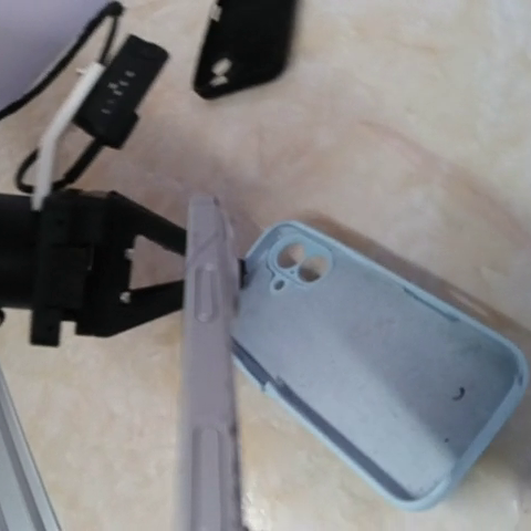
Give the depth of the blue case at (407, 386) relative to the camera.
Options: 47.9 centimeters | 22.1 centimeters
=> 22.1 centimeters
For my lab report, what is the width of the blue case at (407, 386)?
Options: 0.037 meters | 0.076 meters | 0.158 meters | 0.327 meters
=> 0.076 meters
